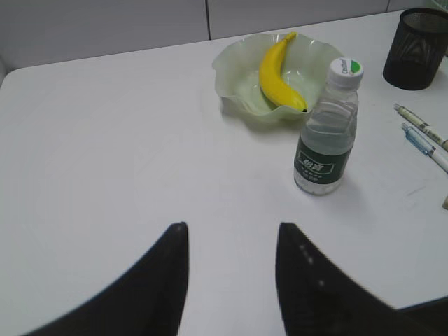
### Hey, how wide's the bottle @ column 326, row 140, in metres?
It measures about 0.049 metres.

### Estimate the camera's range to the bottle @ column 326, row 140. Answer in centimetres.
Maybe 33.5 centimetres.

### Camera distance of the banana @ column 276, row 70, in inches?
21.6 inches.

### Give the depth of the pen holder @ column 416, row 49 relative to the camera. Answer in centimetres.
Estimated at 51.4 centimetres.

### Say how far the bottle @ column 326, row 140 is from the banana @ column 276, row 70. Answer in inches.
Looks like 9.7 inches.

